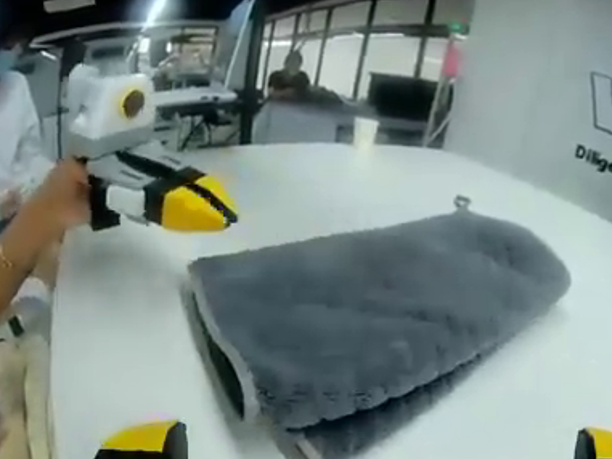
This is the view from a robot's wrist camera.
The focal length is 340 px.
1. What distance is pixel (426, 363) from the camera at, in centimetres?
17.7 cm, roughly.
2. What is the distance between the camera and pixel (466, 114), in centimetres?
Somewhere near 256.2 cm.
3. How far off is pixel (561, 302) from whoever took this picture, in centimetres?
I'd say 28.8 cm.
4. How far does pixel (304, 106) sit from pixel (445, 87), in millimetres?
Straight line: 1186 mm.
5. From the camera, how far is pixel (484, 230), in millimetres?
Estimated at 326 mm.
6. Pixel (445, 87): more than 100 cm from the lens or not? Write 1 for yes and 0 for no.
1
